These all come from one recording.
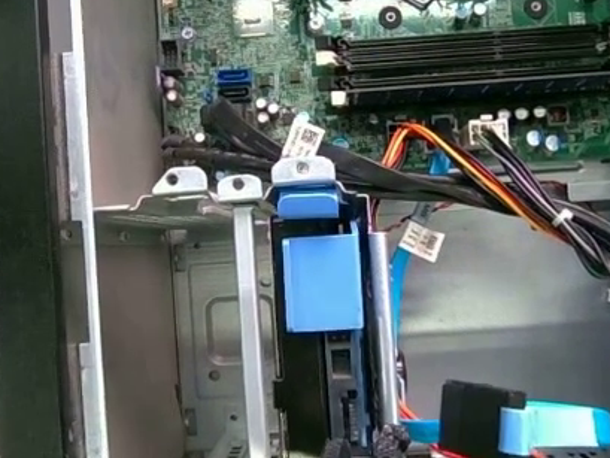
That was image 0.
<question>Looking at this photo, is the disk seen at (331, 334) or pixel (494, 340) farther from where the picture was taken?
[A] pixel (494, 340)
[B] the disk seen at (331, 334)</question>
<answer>[A]</answer>
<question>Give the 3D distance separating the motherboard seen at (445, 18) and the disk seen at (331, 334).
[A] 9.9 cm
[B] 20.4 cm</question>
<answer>[B]</answer>
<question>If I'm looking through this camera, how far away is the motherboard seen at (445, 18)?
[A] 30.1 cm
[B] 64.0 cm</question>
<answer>[A]</answer>
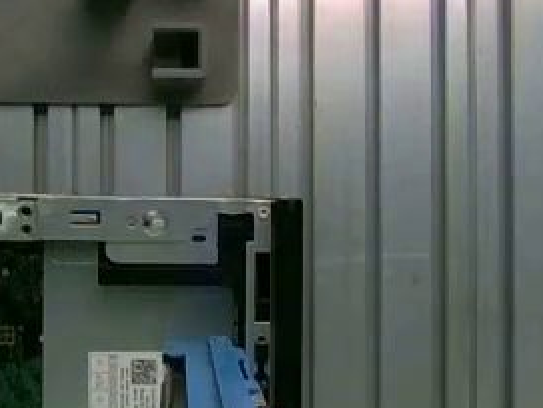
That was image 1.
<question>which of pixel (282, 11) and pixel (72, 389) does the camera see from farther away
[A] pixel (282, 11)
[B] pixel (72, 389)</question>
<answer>[A]</answer>
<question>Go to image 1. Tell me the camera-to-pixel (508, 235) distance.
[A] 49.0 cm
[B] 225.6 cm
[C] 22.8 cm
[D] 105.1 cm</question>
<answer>[A]</answer>
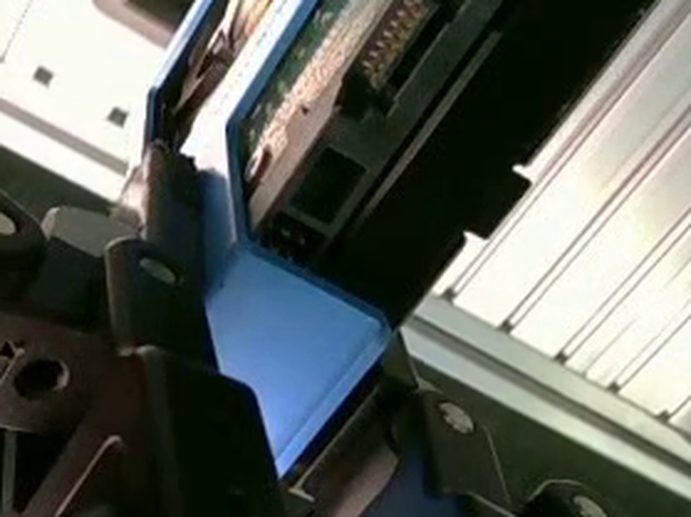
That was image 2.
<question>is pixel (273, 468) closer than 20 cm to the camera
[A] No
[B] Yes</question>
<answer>[B]</answer>
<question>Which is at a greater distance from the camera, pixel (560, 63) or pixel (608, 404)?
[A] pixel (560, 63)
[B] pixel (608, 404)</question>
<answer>[B]</answer>
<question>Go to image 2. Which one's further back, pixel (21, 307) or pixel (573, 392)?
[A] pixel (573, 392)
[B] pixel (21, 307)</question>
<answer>[A]</answer>
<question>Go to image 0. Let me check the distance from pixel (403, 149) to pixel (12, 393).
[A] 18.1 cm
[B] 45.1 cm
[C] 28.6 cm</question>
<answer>[A]</answer>
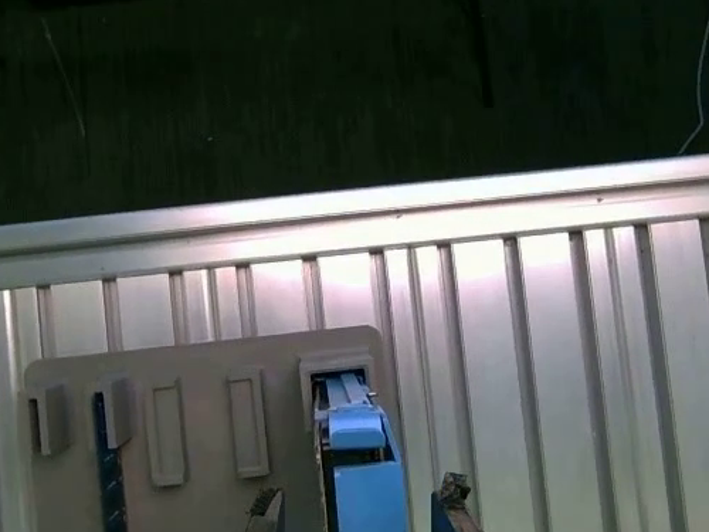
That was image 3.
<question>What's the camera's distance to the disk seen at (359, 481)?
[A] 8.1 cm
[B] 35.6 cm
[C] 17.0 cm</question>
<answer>[C]</answer>
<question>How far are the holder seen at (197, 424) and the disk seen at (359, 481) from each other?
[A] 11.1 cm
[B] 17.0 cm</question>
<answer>[B]</answer>
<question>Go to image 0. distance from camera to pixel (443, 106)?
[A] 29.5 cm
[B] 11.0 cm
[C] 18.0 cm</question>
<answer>[A]</answer>
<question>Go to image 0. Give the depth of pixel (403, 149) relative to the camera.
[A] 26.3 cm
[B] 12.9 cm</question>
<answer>[A]</answer>
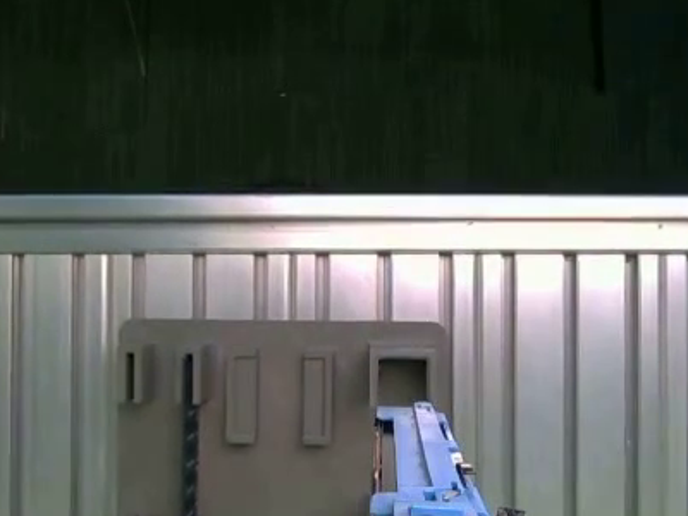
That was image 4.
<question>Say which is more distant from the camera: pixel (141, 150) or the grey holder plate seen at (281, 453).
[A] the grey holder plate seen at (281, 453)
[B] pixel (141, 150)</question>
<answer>[B]</answer>
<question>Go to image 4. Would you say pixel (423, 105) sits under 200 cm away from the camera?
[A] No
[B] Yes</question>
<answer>[B]</answer>
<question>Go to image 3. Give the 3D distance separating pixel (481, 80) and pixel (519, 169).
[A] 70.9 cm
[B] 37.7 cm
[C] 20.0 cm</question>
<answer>[C]</answer>
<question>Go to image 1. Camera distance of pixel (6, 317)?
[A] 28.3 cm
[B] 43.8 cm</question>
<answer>[B]</answer>
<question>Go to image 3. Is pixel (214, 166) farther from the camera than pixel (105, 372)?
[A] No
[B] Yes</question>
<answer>[B]</answer>
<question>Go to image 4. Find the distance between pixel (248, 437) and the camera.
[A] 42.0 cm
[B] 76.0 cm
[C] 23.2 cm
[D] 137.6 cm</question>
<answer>[A]</answer>
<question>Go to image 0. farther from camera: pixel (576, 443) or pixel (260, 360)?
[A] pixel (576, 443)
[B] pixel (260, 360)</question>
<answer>[B]</answer>
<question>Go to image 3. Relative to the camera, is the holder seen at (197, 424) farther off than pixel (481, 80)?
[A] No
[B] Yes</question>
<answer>[A]</answer>
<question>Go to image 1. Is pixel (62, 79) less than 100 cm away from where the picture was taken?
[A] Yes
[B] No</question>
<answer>[A]</answer>
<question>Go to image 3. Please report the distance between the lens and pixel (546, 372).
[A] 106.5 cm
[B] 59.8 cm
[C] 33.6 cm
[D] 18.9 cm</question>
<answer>[C]</answer>
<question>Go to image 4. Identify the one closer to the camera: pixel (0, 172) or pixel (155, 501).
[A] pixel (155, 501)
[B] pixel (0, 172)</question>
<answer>[A]</answer>
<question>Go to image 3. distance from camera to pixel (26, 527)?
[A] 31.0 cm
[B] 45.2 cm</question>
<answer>[A]</answer>
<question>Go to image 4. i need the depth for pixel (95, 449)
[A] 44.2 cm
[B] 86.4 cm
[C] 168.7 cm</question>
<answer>[A]</answer>
